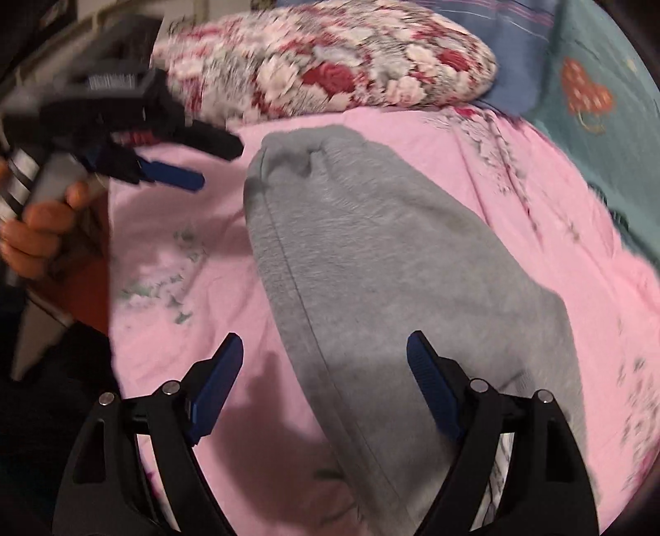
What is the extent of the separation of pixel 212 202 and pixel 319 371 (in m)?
0.174

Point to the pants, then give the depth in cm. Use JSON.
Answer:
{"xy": [371, 264], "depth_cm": 17.2}

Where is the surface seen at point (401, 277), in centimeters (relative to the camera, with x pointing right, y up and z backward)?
(5.1, -0.6, -17.0)

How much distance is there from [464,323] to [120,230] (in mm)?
301

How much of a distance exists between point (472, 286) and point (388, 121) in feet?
0.984

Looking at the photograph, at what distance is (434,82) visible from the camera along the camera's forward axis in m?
0.336

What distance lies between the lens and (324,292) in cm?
15.4

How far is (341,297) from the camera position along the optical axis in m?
0.155

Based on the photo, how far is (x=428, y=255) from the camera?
0.586ft

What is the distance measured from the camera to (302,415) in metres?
0.128

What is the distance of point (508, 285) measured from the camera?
171 millimetres

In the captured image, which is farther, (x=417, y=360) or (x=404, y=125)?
(x=404, y=125)

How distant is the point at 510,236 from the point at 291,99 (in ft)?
1.097

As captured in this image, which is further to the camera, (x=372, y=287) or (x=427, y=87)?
(x=427, y=87)

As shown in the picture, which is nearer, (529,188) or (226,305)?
(226,305)

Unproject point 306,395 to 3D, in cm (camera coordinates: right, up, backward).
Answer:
(-1.1, -6.7, -12.2)

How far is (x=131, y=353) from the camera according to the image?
127 millimetres

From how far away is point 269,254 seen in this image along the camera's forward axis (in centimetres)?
15.8
